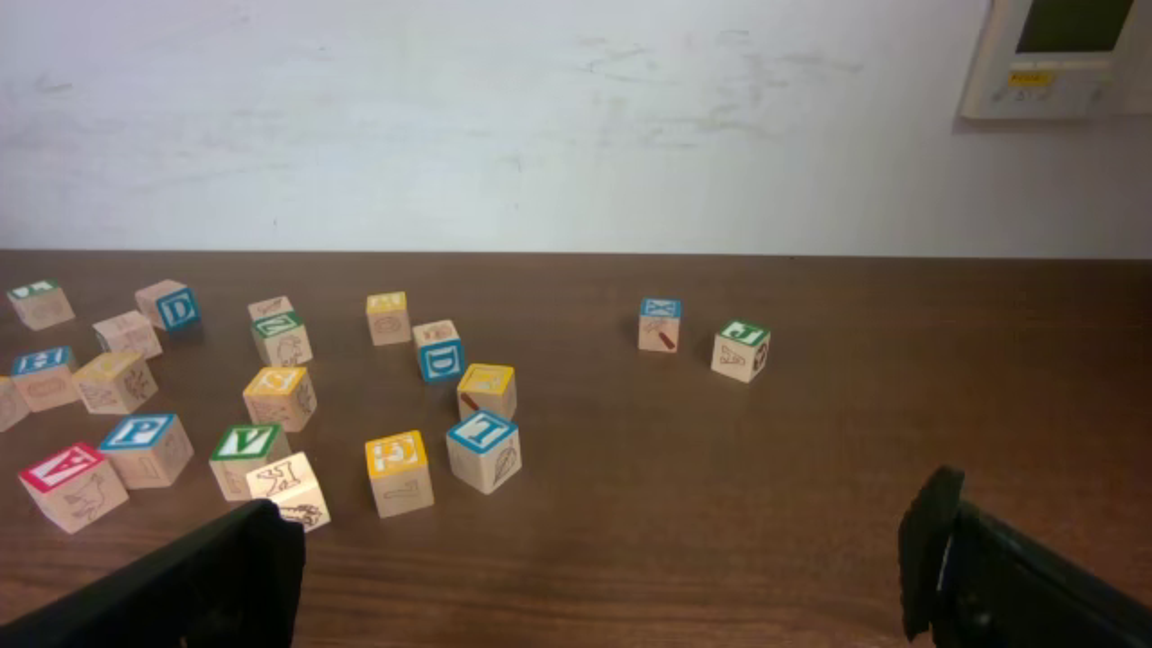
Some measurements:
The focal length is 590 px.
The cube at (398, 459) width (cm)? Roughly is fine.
It's about 3 cm across.
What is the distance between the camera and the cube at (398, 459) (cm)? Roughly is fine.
Somewhere near 31 cm.
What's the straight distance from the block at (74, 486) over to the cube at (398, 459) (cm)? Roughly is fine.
About 17 cm.
